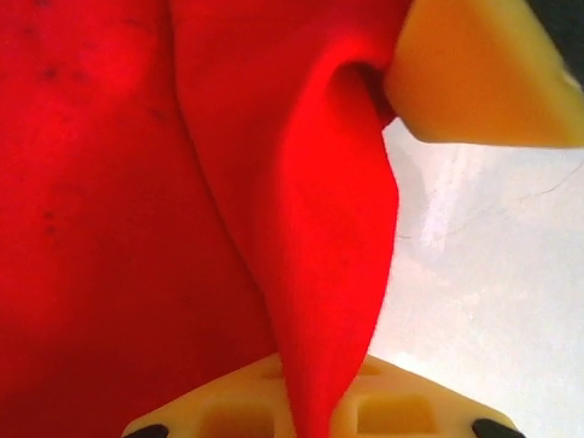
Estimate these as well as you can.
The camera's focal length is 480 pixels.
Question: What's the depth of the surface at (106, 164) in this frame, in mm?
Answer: 100 mm

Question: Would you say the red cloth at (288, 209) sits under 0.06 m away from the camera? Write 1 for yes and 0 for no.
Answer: 0

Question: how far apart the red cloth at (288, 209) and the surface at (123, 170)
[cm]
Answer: 3.8 cm

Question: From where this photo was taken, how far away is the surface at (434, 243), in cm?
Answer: 13.0 cm

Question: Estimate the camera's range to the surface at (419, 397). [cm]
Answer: 7.1 cm

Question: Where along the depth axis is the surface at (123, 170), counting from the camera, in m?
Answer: 0.101 m

